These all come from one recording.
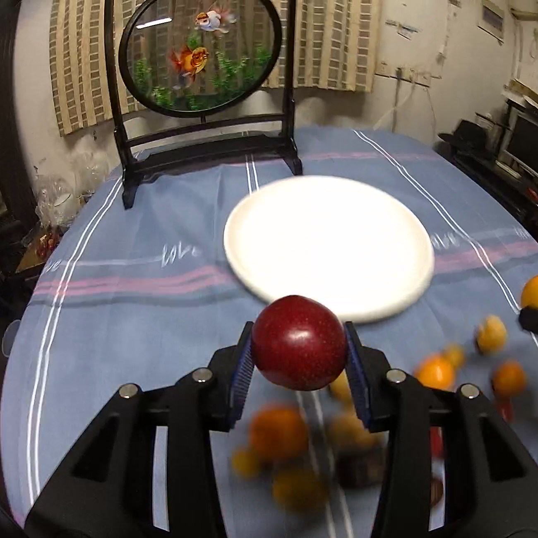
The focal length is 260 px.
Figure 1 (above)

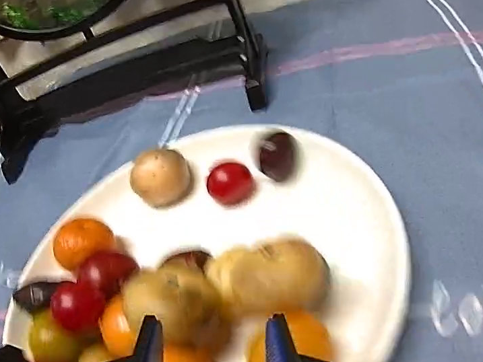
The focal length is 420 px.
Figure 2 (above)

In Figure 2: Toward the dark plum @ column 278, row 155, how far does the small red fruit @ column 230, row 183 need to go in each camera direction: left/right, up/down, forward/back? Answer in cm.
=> 3.2 centimetres right, 1.8 centimetres up, 0.7 centimetres back.
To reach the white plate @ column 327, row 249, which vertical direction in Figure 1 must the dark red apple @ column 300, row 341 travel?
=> Up.
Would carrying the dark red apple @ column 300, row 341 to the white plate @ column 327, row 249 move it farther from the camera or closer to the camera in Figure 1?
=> Farther.
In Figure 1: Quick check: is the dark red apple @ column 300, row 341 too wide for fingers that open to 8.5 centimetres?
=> No.
